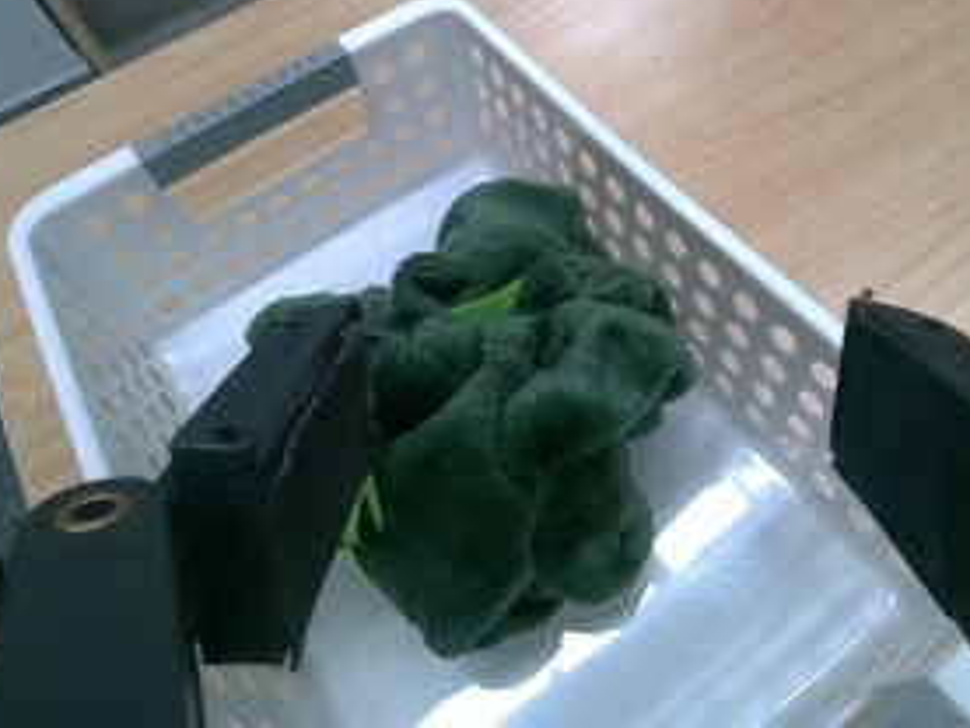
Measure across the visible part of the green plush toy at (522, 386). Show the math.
Actual size ≈ 14.0 cm
Opposite edges: (512, 631), (532, 183)
Size in pixels = √((532 - 512)² + (631 - 183)²) = 448 px
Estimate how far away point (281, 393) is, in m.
0.077
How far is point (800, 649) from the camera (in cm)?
21.4
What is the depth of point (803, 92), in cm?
33.5
